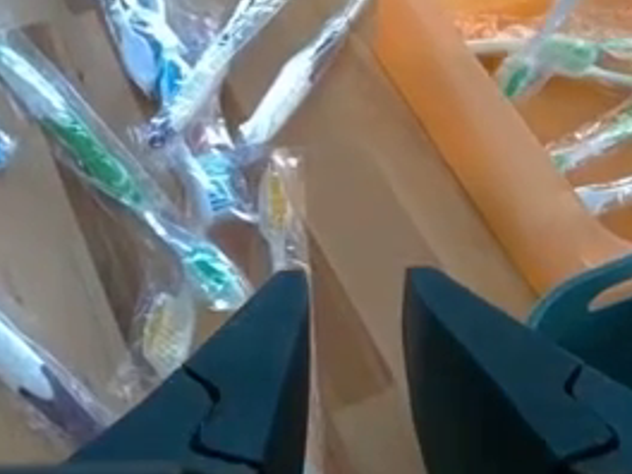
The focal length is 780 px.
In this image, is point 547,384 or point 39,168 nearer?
point 547,384

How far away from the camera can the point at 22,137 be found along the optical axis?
33.0 centimetres

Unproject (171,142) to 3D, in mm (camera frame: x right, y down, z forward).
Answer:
(-60, -40, 318)

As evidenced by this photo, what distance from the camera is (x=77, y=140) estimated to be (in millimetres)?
326

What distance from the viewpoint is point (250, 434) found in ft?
0.21

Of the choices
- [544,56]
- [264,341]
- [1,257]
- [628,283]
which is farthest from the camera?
[544,56]

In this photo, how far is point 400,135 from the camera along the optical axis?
36.2 centimetres

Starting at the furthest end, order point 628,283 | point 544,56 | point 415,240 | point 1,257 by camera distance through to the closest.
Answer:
point 544,56, point 415,240, point 1,257, point 628,283

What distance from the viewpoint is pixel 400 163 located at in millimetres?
354

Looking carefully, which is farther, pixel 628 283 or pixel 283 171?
pixel 283 171

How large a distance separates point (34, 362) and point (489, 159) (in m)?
0.19

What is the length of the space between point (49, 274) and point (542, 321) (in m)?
0.18

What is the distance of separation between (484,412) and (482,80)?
24.3 cm

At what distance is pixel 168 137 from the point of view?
317 mm

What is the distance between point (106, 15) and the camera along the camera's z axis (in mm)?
369

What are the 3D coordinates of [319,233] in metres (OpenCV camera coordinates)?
(0.001, -0.002, 0.328)

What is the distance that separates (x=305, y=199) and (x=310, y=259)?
0.096 feet

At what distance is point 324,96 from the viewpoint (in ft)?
1.20

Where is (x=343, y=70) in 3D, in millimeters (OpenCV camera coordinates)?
(13, -82, 376)

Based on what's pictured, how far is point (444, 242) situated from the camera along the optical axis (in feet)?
1.10

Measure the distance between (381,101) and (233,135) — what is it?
7.8cm

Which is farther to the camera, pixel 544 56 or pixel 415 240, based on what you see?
pixel 544 56

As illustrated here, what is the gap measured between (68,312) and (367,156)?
0.15 meters
